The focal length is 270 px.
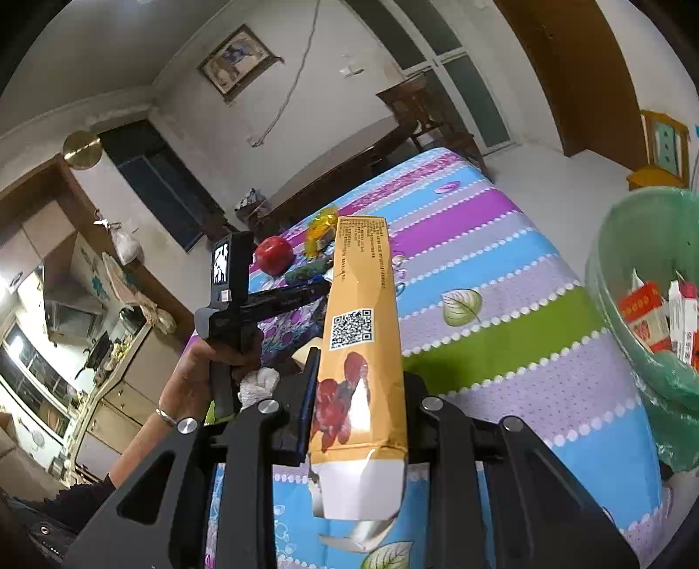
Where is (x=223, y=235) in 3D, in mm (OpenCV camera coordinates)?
(-939, -370, 1835)

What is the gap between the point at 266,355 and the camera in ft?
1.102

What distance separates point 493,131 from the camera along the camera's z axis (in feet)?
5.832

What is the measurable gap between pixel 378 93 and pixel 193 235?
68.11 inches

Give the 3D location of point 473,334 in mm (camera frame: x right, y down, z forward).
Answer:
(93, 37, 186)

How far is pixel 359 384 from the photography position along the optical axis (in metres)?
0.073

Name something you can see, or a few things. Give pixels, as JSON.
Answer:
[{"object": "green-lined waste bin", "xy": [634, 280]}]

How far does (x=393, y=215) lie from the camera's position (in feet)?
1.345

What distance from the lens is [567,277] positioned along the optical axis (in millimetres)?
161

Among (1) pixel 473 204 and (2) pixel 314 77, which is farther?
(2) pixel 314 77

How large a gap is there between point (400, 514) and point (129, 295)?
5.630 ft

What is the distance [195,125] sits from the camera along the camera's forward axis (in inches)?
72.85

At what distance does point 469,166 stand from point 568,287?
1.014 ft

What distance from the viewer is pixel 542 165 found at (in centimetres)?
137.6

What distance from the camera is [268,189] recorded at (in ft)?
7.404

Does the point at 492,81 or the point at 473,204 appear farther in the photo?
the point at 492,81

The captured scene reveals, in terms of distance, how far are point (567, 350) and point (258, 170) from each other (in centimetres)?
246.7
